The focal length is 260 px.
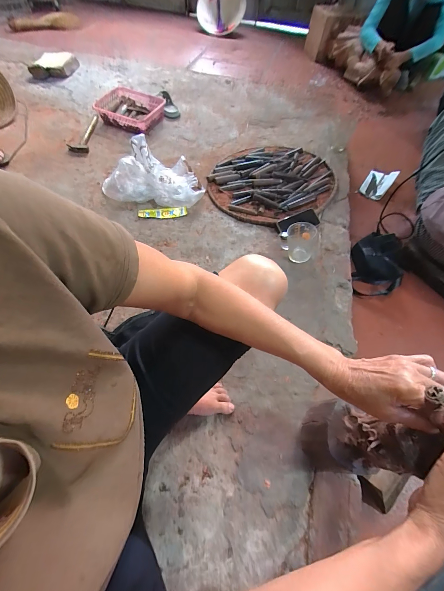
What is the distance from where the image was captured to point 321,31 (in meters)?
1.562

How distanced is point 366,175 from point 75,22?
1805 millimetres

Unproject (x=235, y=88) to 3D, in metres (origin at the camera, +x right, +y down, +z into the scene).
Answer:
(0.074, -1.158, 1.450)

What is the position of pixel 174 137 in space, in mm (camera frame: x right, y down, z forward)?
(-228, -755, 1240)

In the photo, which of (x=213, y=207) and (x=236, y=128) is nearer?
(x=213, y=207)

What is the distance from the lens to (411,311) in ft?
2.595

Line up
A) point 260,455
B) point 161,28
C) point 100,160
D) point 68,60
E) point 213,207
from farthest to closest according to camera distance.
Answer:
1. point 161,28
2. point 68,60
3. point 100,160
4. point 213,207
5. point 260,455

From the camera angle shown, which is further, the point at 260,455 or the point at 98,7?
the point at 98,7

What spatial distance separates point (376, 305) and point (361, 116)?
1.133 metres

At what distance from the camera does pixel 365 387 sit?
296 millimetres

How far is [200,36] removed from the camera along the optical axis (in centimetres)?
161.9

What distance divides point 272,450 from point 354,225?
93.4 centimetres

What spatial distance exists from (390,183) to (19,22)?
218.5 cm

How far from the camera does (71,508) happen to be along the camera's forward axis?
0.207 m

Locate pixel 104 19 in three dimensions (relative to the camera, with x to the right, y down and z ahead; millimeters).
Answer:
(-729, -1716, 1616)

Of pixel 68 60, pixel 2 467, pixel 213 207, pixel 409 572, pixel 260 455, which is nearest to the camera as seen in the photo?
pixel 2 467

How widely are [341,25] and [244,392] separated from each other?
2028 mm

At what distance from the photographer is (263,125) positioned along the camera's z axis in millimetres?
1309

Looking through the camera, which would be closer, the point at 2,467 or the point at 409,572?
the point at 2,467

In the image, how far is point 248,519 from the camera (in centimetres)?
50.6

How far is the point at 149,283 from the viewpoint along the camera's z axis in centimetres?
27.5

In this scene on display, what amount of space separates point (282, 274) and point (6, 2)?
2300 millimetres

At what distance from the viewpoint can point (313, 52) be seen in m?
1.661
